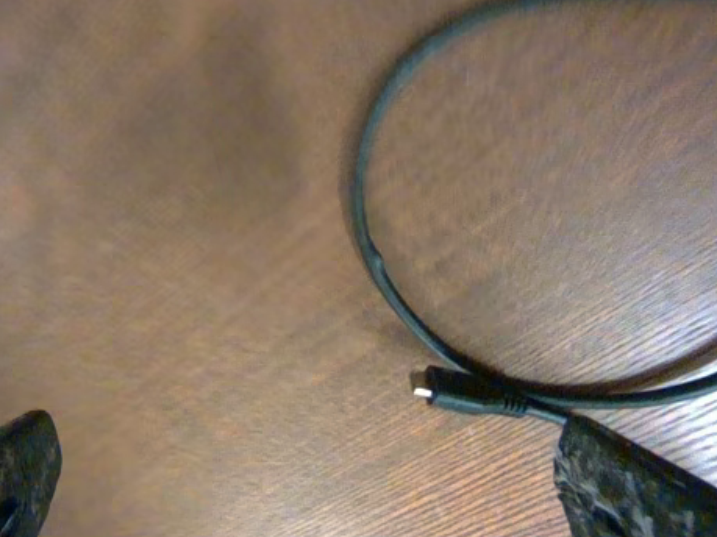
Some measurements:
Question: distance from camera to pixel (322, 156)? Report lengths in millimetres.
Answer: Around 201 mm.

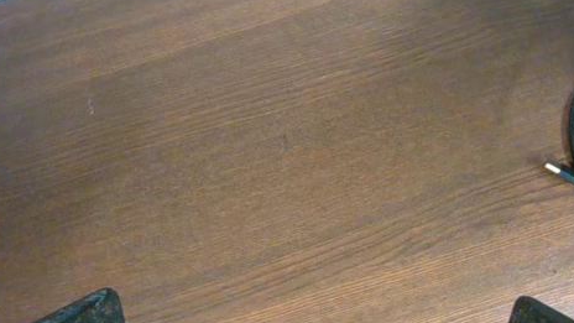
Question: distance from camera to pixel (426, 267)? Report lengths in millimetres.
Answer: Around 339 mm.

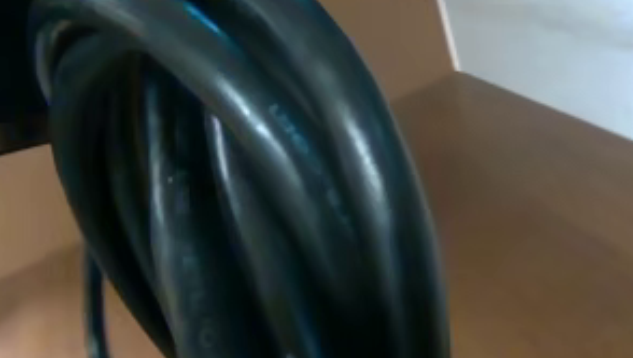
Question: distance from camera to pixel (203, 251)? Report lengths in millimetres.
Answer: Around 84 mm.

